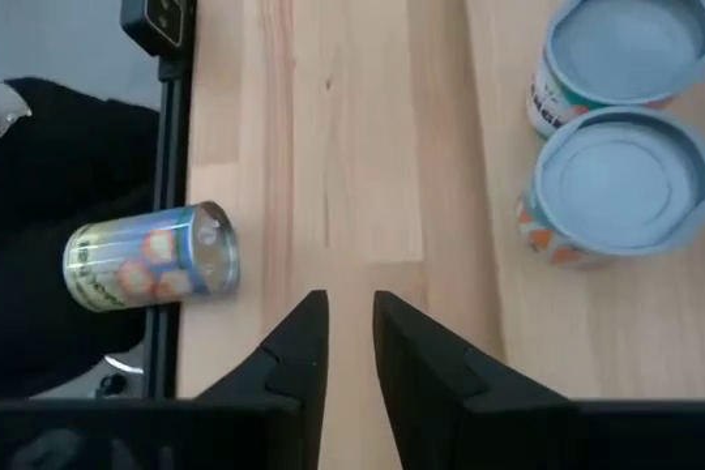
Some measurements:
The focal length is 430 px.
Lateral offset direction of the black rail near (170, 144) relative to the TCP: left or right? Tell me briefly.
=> Left, I think.
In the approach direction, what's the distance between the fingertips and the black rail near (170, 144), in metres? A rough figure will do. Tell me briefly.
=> Close to 0.27m.
